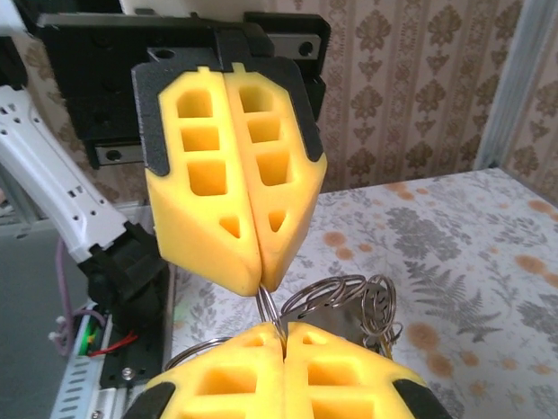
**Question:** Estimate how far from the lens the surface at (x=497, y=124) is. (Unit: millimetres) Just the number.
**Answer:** 791

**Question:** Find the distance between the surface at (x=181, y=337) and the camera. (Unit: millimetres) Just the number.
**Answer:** 468

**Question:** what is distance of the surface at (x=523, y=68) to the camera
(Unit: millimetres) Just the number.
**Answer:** 712

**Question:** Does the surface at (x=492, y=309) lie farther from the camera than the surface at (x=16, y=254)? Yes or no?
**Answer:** no

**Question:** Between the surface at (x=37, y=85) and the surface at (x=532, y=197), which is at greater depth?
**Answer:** surface at (x=532, y=197)

